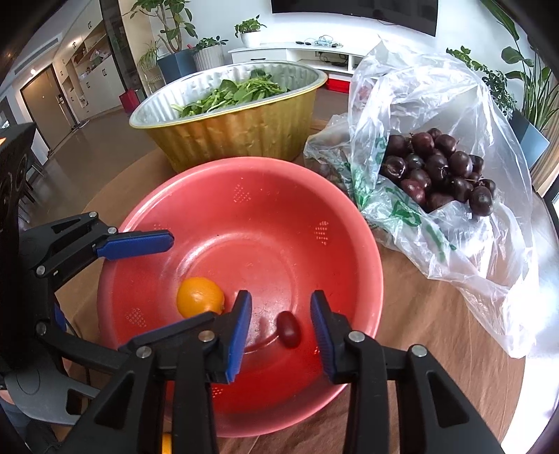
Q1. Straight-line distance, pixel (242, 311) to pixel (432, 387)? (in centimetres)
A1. 8.9

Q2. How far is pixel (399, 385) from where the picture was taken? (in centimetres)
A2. 6.0

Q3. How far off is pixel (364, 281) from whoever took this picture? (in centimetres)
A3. 10.3

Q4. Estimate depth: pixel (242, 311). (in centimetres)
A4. 9.7

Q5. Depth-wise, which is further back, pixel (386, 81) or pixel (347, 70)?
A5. pixel (347, 70)

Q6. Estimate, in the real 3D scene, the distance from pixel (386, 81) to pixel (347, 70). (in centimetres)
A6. 159.8

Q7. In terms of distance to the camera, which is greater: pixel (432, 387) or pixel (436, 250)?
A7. pixel (436, 250)

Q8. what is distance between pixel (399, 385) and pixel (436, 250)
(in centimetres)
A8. 10.8

